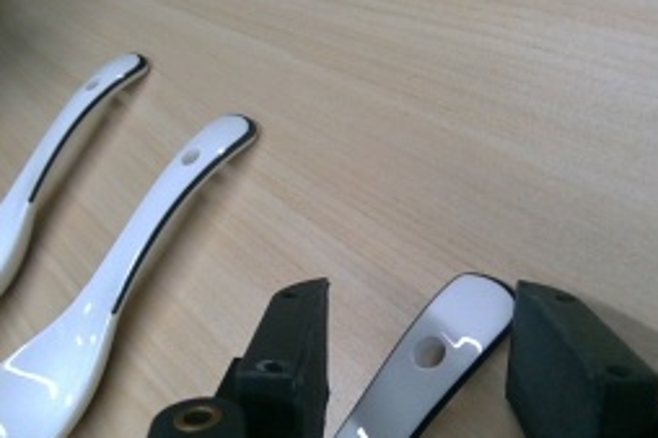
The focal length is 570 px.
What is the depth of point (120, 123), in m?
0.21
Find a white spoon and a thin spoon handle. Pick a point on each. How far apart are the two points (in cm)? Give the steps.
White spoon: at (11, 418), depth ≈ 16.2 cm
Thin spoon handle: at (226, 136), depth ≈ 16.6 cm
Gap across the image ≈ 10.3 cm
Depth gap = 16.6 − 16.2 = 0.4 cm
Total distance = √(gap across the image² + depth gap²) = √(10.3² + 0.4²) = 10.3 cm
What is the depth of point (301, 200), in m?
0.15
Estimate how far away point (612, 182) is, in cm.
11.2
